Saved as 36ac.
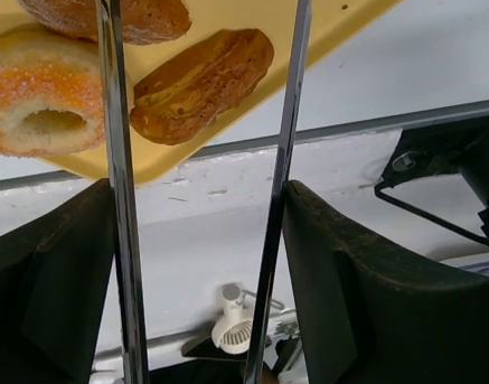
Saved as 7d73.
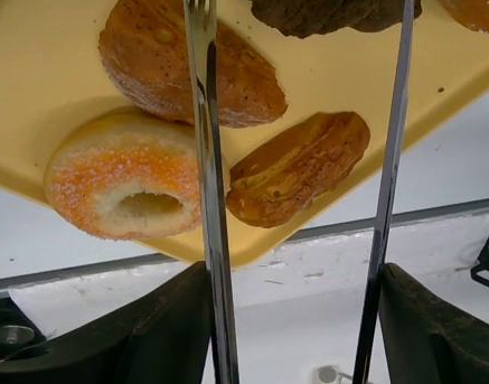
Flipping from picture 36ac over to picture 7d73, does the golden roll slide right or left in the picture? Right.
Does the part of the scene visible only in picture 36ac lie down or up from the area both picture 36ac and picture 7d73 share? Down.
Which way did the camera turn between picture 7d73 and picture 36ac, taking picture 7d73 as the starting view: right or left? Right.
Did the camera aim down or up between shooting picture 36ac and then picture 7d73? Up.
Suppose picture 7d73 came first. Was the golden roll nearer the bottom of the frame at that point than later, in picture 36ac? Yes.
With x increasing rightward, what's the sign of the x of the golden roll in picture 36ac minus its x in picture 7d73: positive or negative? Negative.
